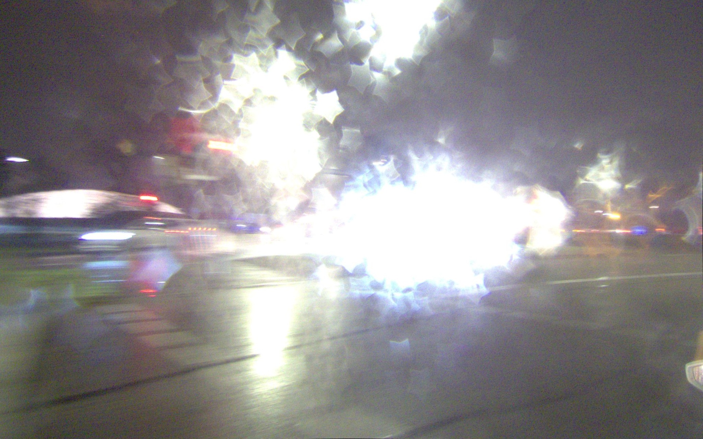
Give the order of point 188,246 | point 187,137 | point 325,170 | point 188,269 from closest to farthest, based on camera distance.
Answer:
point 187,137 → point 188,269 → point 325,170 → point 188,246

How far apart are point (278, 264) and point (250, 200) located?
198ft

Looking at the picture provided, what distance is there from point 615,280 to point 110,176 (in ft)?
237

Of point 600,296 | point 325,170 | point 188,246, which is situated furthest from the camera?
point 188,246

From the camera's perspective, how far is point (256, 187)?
224 ft

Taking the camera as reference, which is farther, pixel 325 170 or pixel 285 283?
pixel 325 170

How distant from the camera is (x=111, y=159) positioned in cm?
6589

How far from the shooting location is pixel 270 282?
786 cm

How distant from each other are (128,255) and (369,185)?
60.0m

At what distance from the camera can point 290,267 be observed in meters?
10.0

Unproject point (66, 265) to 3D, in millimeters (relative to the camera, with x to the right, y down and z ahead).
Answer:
(-8489, 1213, 10645)

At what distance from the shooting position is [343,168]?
41.6 ft

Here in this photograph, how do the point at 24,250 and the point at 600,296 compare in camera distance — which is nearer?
the point at 600,296

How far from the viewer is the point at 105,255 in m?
14.4

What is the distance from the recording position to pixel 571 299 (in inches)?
259

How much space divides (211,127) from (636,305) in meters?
8.98

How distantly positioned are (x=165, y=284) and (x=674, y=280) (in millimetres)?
11888

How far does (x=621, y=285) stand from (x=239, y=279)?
8.65 m

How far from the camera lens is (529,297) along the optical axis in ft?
21.9

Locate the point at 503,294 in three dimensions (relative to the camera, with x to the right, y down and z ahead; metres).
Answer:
(2.85, 1.33, 6.87)

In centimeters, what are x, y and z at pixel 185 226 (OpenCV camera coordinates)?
(-767, 20, 1634)

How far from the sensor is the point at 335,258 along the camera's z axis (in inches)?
423

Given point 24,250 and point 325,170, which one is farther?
point 24,250
